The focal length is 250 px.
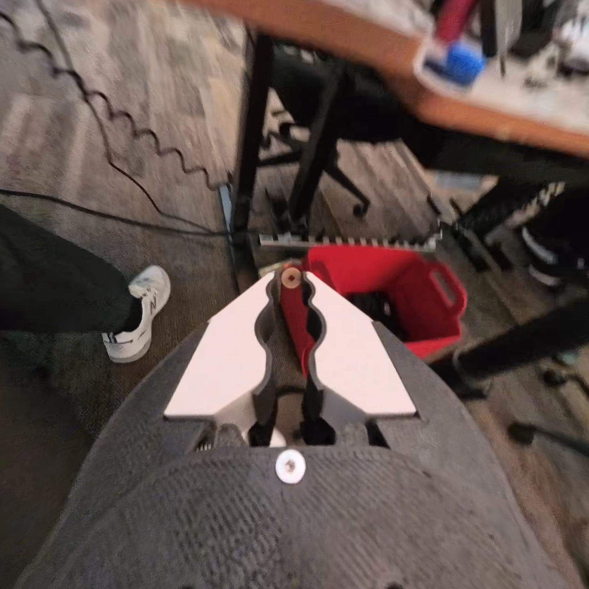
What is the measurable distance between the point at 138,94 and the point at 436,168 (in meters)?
1.517

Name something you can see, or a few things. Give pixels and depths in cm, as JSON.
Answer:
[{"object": "red felt basket", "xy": [382, 286], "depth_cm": 95.3}]

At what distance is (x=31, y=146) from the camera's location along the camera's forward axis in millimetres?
913

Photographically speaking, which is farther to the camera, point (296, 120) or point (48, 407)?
point (296, 120)

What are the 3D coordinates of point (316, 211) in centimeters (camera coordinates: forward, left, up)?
(118.6, -10.7, 39.8)

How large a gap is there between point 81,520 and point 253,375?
0.142 feet

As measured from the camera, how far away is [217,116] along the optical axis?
134.7cm

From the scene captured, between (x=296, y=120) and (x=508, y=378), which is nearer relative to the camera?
(x=296, y=120)

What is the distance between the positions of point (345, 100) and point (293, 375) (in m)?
0.751

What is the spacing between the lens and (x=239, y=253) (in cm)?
90.7

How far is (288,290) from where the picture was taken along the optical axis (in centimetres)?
75.1

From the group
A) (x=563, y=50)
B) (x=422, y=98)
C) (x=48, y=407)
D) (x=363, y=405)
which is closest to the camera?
(x=363, y=405)

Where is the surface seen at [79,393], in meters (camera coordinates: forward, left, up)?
(0.592, 0.515, -0.238)

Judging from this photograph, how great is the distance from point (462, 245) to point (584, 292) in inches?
33.91

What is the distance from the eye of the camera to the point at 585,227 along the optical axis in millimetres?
1294

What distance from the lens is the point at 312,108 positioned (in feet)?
2.424

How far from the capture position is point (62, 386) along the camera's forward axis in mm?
591

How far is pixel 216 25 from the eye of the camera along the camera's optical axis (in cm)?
202.6
